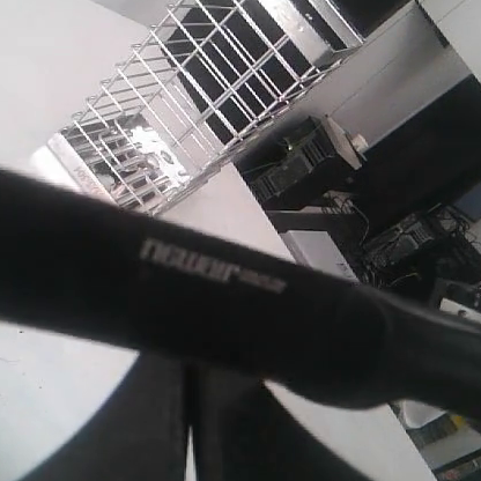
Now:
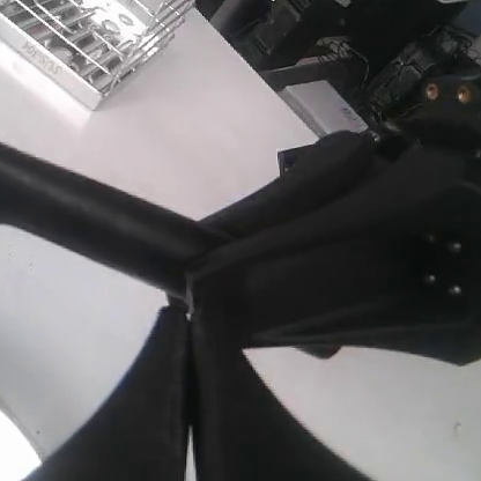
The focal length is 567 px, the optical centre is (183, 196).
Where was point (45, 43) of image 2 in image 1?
[93, 168]
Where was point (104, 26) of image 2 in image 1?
[146, 159]
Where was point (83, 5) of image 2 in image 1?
[132, 138]
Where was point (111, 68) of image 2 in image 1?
[146, 201]
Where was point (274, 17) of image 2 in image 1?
[288, 165]
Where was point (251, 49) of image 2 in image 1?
[261, 188]
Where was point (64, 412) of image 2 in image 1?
out of view
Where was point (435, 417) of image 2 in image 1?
out of view
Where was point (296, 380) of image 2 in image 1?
out of view
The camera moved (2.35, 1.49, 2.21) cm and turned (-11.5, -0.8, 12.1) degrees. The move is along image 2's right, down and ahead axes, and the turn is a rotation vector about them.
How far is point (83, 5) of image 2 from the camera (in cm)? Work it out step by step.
Same point in image 1: (132, 138)
Lens distortion: small
With the camera's turn undone = (132, 138) rotated by (11.5, 0.8, -12.1) degrees = (114, 32)
Parallax in x = 114 − 83 = 31 px
Pixels from centre = 114 − 183 = -69 px
Depth = (focal length × move right − pixels from centre × move ahead) ÷ parallax = (567 × 2.35 − (-69) × 2.21) ÷ 31 = (1332.45 − (-152.49)) ÷ 31 = 1484.94 ÷ 31 = 47.9 cm
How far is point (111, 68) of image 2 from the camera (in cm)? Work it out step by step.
Same point in image 1: (146, 201)
Lens distortion: small
With the camera's turn undone = (146, 201) rotated by (11.5, 0.8, -12.1) degrees = (143, 94)
Parallax in x = 143 − 111 = 32 px
Pixels from centre = 143 − 183 = -40 px
Depth = (focal length × move right − pixels from centre × move ahead) ÷ parallax = (567 × 2.35 − (-40) × 2.21) ÷ 32 = (1332.45 − (-88.4)) ÷ 32 = 1420.85 ÷ 32 = 44.4 cm
